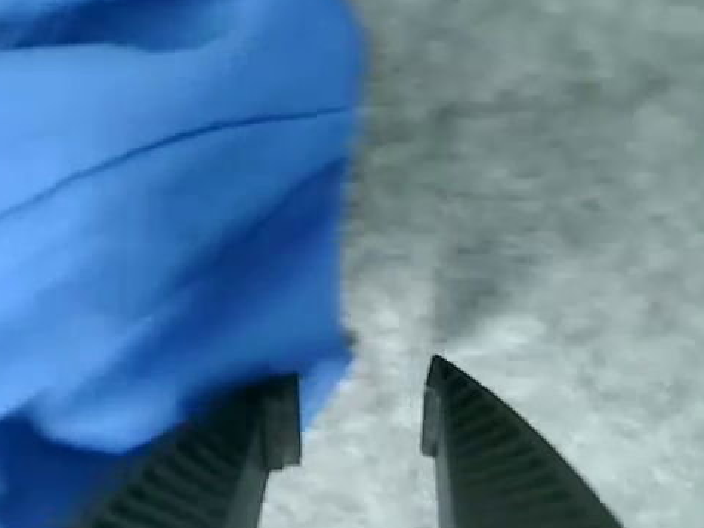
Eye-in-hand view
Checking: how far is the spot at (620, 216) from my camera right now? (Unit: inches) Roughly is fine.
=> 5 inches
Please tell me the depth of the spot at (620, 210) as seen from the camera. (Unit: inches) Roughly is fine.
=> 5 inches
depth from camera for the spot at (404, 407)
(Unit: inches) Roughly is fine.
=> 6 inches
